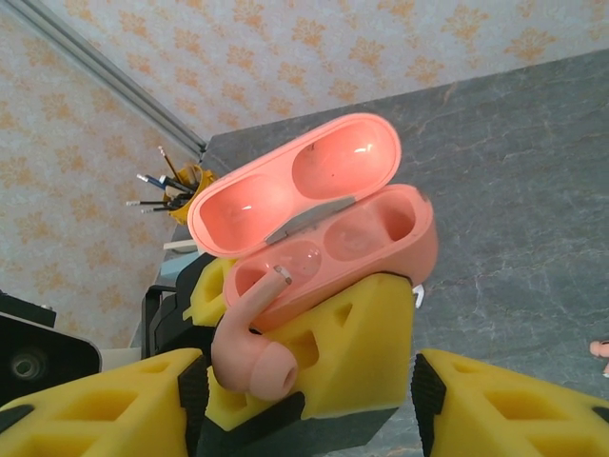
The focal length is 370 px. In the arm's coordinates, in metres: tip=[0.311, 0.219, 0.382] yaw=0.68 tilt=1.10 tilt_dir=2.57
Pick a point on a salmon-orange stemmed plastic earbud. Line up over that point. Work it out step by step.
Salmon-orange stemmed plastic earbud: at (249, 347)
Spot straight below the gripper: (309, 365)
Error right in the picture: about -0.008 m
Error up in the picture: about 0.003 m
Picture right, in the arm's axes = (cos(yaw), sin(yaw)) = (cos(0.68), sin(0.68)) = (0.778, 0.629)
Picture up, in the arm's axes = (-sin(yaw), cos(yaw)) = (-0.629, 0.778)
Move = error right * picture right + error up * picture up = -0.008 * (0.778, 0.629) + 0.003 * (-0.629, 0.778) = (-0.008, -0.003) m
New position = tip + move = (0.311, 0.219) + (-0.008, -0.003) = (0.303, 0.216) m
Length of the move = sqrt((-0.008)^2 + (-0.003)^2) = 0.009 m
Lined up before moving (within 0.02 m)? 0.009 < 0.02, so yes
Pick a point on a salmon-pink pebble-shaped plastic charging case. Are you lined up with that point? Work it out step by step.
Salmon-pink pebble-shaped plastic charging case: at (366, 249)
Spot straight below the gripper: (309, 365)
Error right in the picture: about 0.019 m
Error up in the picture: about 0.027 m
Picture right, in the arm's axes = (cos(yaw), sin(yaw)) = (cos(0.68), sin(0.68)) = (0.778, 0.629)
Picture up, in the arm's axes = (-sin(yaw), cos(yaw)) = (-0.629, 0.778)
Move = error right * picture right + error up * picture up = 0.019 * (0.778, 0.629) + 0.027 * (-0.629, 0.778) = (-0.002, 0.033) m
New position = tip + move = (0.311, 0.219) + (-0.002, 0.033) = (0.309, 0.252) m
Length of the move = sqrt((-0.002)^2 + 0.033^2) = 0.033 m
Lined up (within 0.02 m)? 0.033 >= 0.02, so no
